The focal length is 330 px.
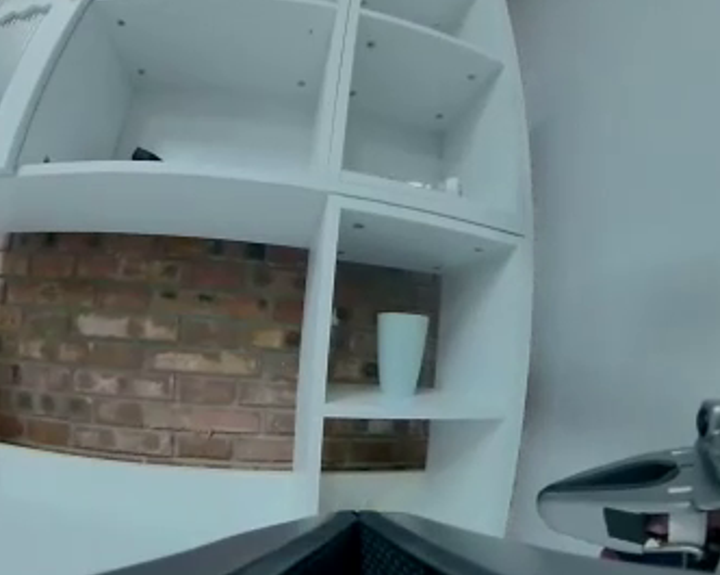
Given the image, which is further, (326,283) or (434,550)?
(326,283)

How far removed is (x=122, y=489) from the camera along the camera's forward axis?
443mm

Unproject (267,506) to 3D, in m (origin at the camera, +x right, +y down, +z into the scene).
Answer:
(-0.172, 0.391, 0.495)

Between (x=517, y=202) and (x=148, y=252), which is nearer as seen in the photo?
(x=517, y=202)

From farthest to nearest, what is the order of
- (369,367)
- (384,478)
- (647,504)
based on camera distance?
(369,367), (384,478), (647,504)

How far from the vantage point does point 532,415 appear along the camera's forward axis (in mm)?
759

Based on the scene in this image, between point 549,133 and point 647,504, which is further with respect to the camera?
point 549,133

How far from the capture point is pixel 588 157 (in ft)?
2.357

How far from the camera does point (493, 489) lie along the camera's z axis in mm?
397

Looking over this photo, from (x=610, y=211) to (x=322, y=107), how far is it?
64.7cm

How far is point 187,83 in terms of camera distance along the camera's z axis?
23.22 inches

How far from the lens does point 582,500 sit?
0.446ft

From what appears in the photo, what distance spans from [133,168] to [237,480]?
51.7cm

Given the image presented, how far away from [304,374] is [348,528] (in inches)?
14.83

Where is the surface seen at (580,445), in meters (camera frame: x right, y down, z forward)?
(0.507, 0.341, 0.601)

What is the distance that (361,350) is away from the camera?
0.688 metres

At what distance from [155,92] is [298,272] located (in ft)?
1.597

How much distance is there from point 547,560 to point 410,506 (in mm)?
634

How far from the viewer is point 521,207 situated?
0.463 metres

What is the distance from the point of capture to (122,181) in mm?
352

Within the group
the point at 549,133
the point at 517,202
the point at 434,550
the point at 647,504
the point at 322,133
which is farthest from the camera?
the point at 549,133

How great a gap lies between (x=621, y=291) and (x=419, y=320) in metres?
0.487

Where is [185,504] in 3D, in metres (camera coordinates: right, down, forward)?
(-0.320, 0.377, 0.462)
